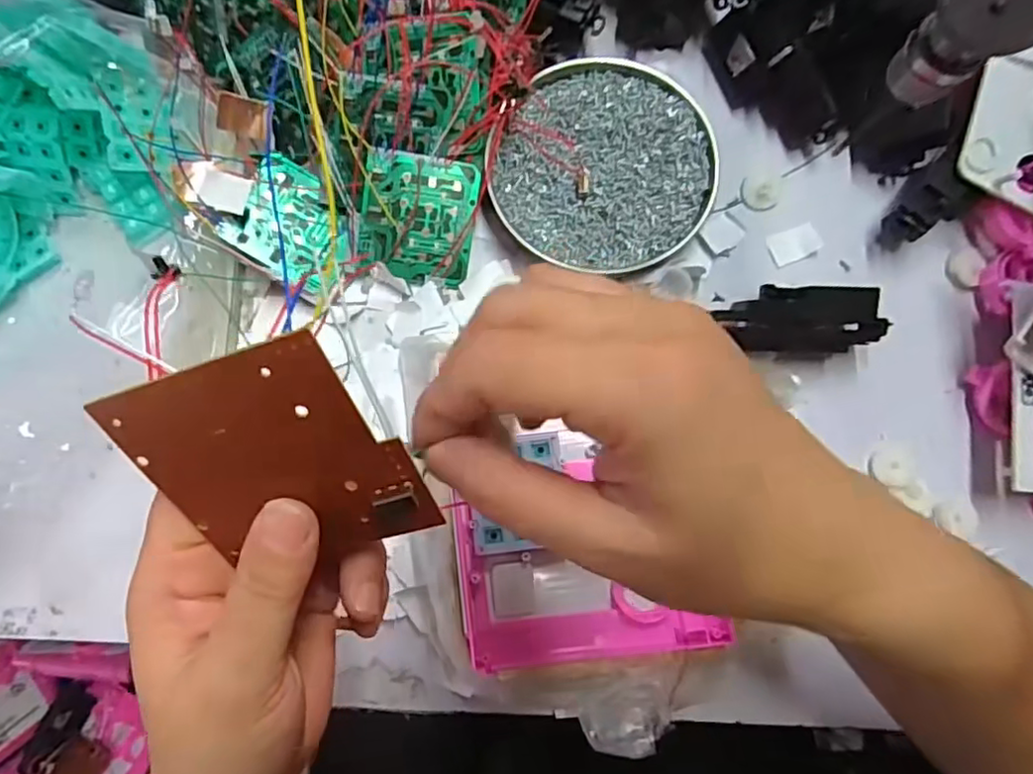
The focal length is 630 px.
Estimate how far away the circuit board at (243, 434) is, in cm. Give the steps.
Edge pixels: (86, 405), (442, 522)
Physical span ~ 10.5 cm
Span in the image = sqrt((442 - 86)**2 + (522 - 405)**2) = 375 px
Distance = focal length * physical span / span in the image = 630 * 10.5 / 375 = 17.6 cm
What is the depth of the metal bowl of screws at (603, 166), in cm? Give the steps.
Edge pixels: (489, 168), (718, 166)
Physical span ~ 14.0 cm
Span in the image = sqrt((718 - 489)**2 + (168 - 166)**2) = 229 px
Distance = focal length * physical span / span in the image = 630 * 14.0 / 229 = 38.5 cm
